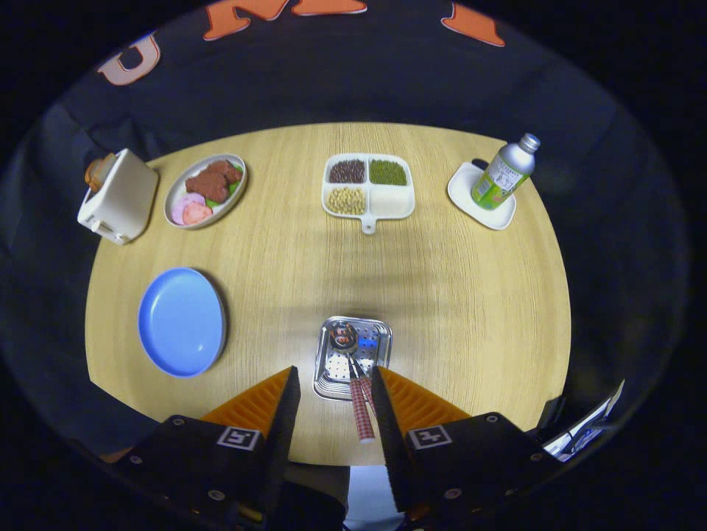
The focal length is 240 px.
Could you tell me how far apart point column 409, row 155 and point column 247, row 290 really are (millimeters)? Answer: roughly 407 mm
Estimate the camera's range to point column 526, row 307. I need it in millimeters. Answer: roughly 310 mm
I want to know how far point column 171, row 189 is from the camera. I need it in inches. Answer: roughly 15.5 in
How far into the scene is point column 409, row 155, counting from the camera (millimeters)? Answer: roughly 420 mm
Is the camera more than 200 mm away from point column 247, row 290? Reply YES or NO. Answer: YES
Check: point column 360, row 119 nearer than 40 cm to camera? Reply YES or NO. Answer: NO
